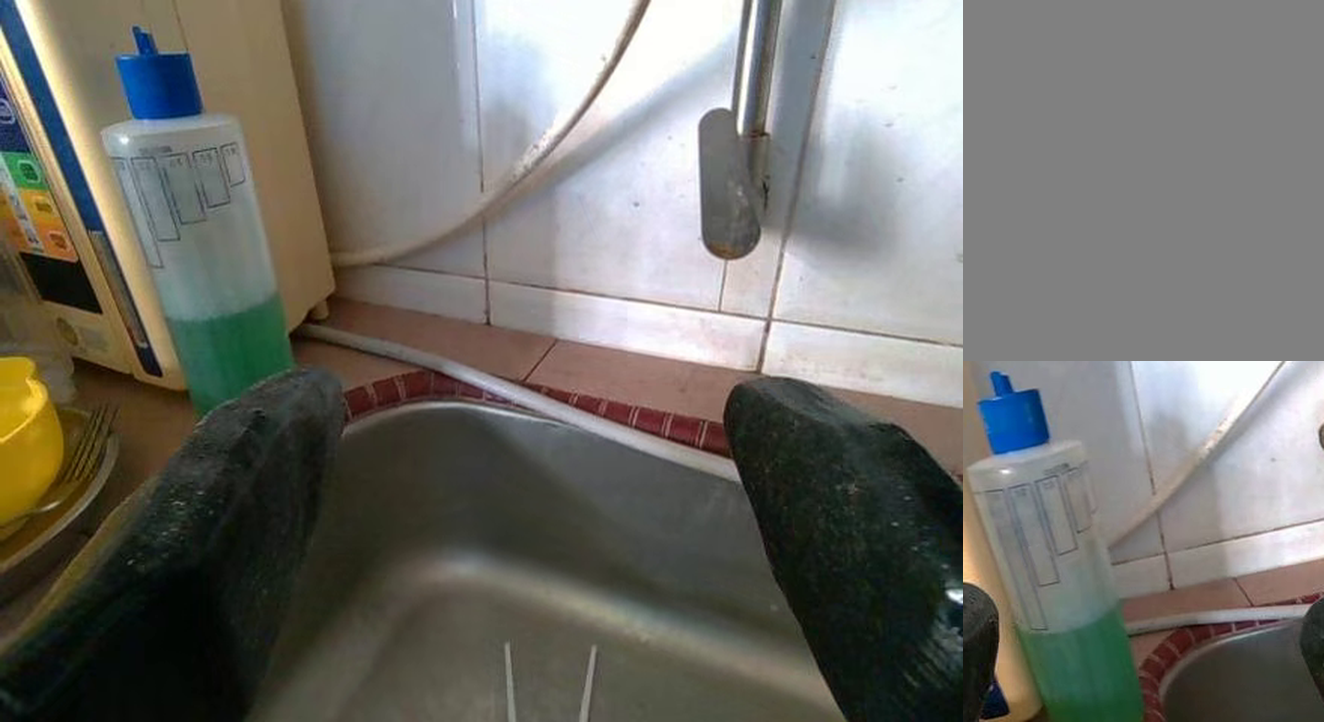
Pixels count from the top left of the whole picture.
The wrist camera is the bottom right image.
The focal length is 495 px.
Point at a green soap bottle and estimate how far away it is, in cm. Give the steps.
Pixel: (1063, 598)
Edges: (1000, 571), (1104, 548)
Apparent size = sqrt((1104 - 1000)^2 + (571 - 548)^2) = 107 px
Actual size ≈ 5.6 cm
Distance = focal length * actual size / apparent size = 495 * 5.6 / 107 = 25.9 cm
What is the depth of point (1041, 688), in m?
0.292
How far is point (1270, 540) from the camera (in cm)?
45.7
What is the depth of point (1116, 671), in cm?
28.6
